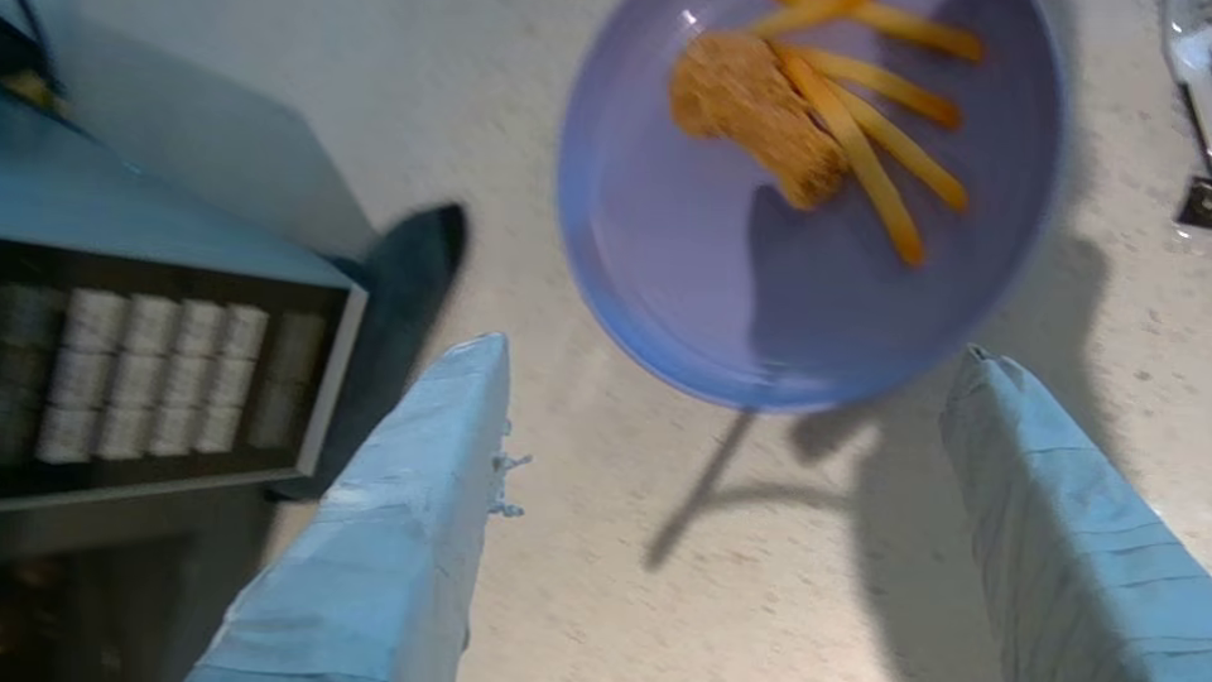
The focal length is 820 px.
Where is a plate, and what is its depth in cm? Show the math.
Position in the image: (755, 297)
Edge pixels: (558, 185), (1056, 185)
Size in pixels = 1056 − 558 = 498 px
True size ≈ 19.1 cm
Distance from the camera = focal length × true size / size in pixels = 820 × 19.1 / 498 = 31.4 cm
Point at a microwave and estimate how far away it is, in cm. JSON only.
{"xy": [94, 339], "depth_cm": 28.5}
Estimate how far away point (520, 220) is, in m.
0.374
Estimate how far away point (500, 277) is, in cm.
38.0
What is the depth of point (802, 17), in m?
0.303
